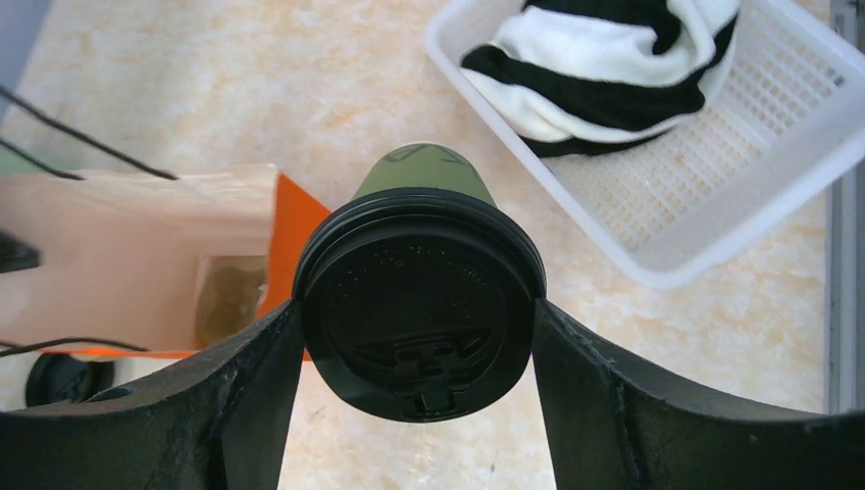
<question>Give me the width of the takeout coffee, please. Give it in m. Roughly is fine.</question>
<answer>0.08 metres</answer>
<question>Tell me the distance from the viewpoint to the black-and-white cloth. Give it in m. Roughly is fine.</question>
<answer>0.36 metres</answer>
